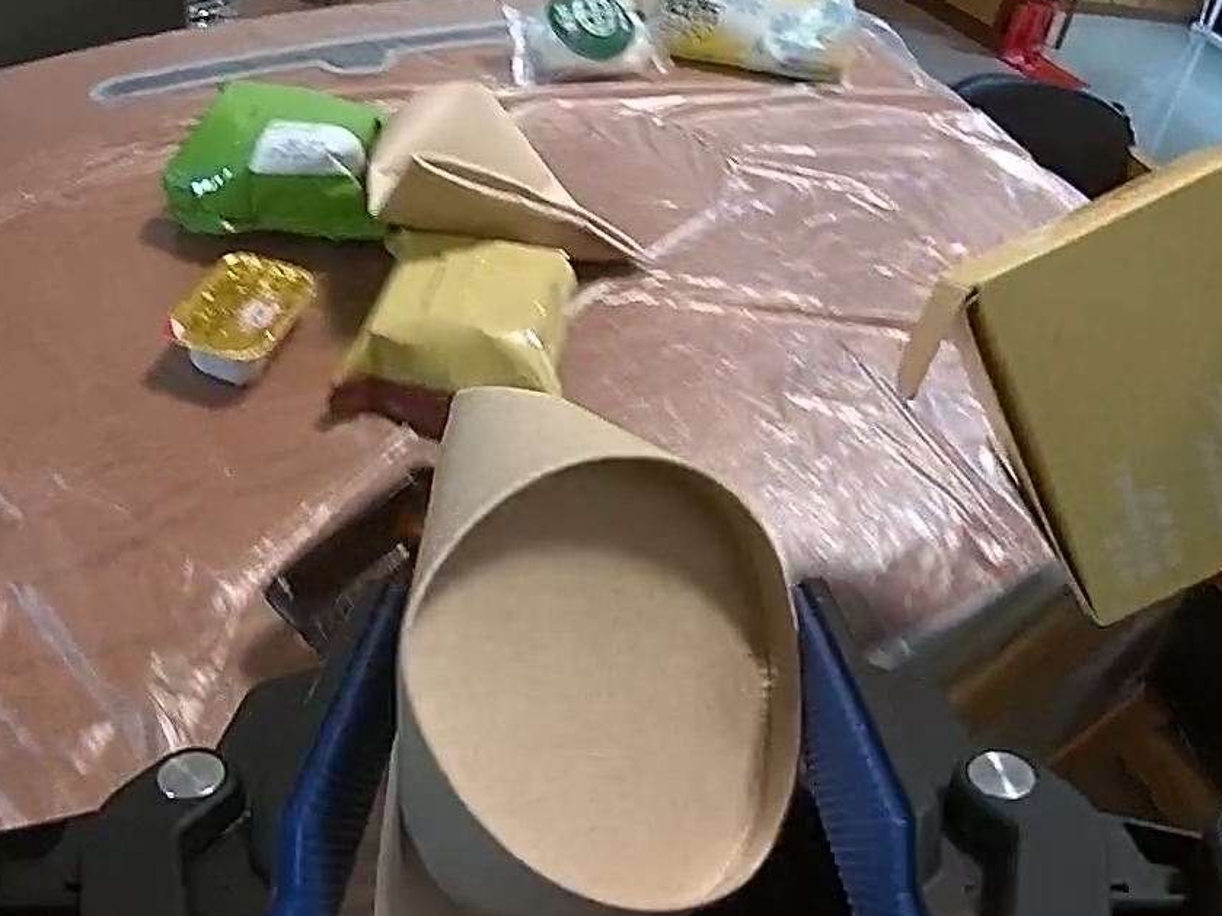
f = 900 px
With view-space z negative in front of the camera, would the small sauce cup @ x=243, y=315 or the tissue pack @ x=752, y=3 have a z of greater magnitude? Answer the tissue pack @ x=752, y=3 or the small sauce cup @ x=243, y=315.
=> The tissue pack.
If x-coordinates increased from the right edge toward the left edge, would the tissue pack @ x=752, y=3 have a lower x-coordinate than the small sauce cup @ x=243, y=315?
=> Yes.
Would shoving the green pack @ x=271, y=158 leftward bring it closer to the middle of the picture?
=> No.
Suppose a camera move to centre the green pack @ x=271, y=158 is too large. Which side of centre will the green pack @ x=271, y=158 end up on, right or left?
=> Right.
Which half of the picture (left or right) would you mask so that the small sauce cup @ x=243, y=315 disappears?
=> Left.
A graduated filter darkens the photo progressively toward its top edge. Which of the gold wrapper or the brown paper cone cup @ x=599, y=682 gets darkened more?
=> The gold wrapper.
